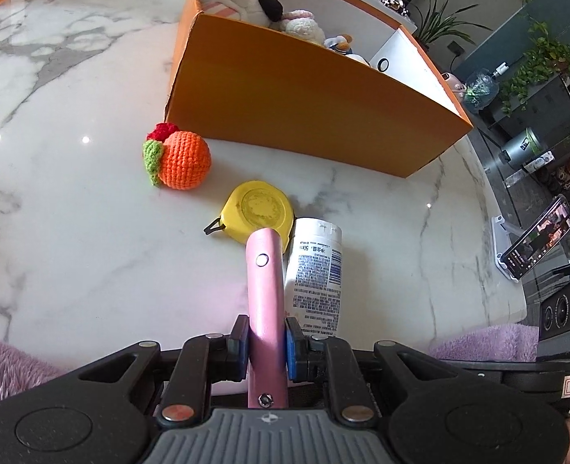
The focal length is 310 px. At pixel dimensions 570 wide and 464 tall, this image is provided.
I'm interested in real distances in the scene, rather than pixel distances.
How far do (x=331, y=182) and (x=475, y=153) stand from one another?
1.542 ft

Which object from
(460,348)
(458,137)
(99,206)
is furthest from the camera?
(458,137)

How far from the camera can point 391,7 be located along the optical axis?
135.5 cm

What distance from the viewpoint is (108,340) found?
5.92 inches

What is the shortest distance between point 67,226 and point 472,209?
1.698 feet

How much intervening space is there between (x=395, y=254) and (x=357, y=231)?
50 millimetres

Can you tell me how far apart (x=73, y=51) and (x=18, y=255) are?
8.72 inches

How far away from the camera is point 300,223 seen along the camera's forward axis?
209mm

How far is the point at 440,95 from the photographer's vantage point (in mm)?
304

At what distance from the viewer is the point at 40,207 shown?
159mm

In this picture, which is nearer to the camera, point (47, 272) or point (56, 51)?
point (47, 272)

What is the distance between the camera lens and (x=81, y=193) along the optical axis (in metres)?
0.177

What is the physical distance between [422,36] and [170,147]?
2.082 metres

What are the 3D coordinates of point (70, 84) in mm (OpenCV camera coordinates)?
(-191, -139, 204)

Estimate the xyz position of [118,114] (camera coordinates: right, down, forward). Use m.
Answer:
(-0.136, -0.100, 0.215)

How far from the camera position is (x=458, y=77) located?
2032 millimetres

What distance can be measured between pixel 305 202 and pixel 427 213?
0.592ft

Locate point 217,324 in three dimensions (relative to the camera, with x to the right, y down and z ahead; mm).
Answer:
(-43, 59, 186)

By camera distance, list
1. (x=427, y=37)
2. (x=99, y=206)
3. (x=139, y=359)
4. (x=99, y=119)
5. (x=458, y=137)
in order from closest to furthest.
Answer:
(x=139, y=359) < (x=99, y=206) < (x=99, y=119) < (x=458, y=137) < (x=427, y=37)

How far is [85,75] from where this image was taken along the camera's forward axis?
215mm

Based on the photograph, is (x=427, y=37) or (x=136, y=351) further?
(x=427, y=37)

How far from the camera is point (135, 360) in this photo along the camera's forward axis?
0.250 ft

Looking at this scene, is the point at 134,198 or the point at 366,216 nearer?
the point at 134,198
